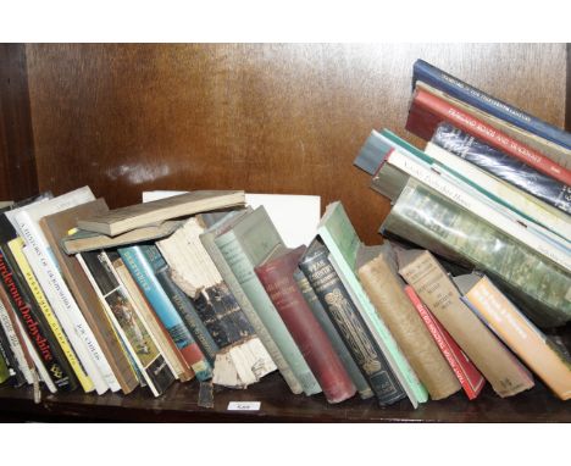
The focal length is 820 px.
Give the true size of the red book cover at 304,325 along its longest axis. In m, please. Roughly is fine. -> 0.19
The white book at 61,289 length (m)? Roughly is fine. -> 0.24
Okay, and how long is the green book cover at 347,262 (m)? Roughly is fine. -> 0.25
